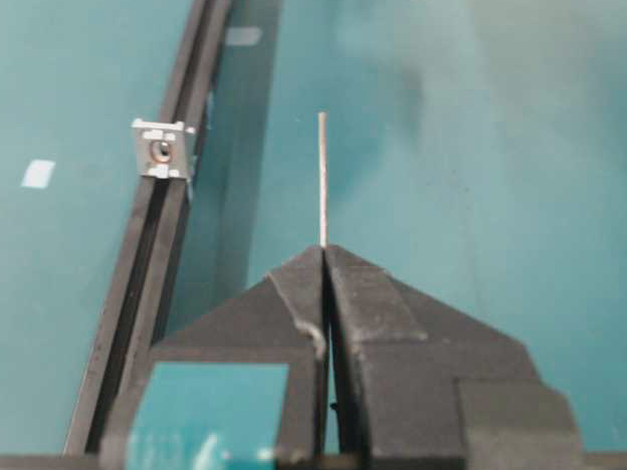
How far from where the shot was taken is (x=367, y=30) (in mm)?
421

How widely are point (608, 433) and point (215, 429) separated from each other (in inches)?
9.12

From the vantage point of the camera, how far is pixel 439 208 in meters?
0.325

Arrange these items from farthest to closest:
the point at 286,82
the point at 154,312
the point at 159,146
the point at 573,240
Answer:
the point at 286,82 → the point at 573,240 → the point at 159,146 → the point at 154,312

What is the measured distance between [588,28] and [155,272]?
1.168 feet

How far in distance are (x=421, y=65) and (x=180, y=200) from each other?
202mm

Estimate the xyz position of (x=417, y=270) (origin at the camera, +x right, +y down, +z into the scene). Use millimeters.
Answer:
(47, 16, 298)

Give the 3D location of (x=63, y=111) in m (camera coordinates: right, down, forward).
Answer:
(-0.131, -0.065, 0.344)

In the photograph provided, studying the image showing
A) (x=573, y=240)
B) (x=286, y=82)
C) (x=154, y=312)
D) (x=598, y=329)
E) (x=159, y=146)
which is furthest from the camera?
(x=286, y=82)

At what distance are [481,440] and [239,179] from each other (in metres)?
0.268

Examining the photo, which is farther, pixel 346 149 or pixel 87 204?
pixel 346 149

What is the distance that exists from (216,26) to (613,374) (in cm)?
25.5

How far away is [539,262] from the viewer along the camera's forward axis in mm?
308

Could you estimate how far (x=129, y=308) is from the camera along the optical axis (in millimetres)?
233

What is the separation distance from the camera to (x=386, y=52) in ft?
1.333

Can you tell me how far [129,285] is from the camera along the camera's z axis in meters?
0.237

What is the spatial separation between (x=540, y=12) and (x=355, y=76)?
160 mm

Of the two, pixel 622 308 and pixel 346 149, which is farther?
pixel 346 149

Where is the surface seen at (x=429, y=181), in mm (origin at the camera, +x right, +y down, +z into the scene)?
(60, -28, 336)

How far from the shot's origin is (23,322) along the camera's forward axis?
0.855 ft

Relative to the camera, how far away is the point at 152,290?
0.235 meters

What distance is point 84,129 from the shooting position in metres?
0.337

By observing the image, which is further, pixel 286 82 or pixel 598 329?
pixel 286 82
